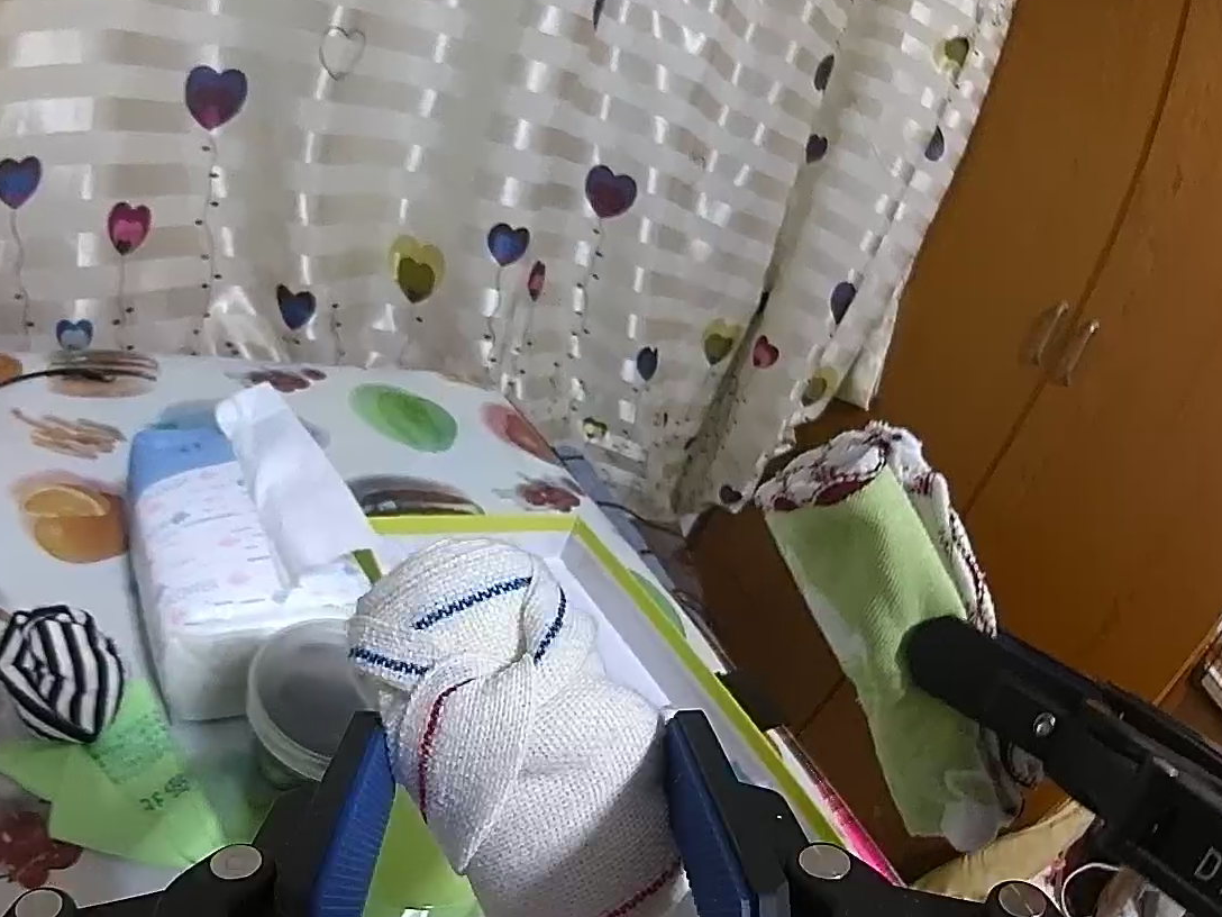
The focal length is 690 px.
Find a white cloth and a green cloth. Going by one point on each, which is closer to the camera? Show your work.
White cloth: at (528, 761), depth ≈ 10.5 cm
Green cloth: at (865, 563), depth ≈ 14.3 cm
Compare the depths: 10.5 < 14.3
Closer: white cloth
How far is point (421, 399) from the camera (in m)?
0.58
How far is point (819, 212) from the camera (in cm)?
82.3
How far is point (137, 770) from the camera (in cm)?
22.2
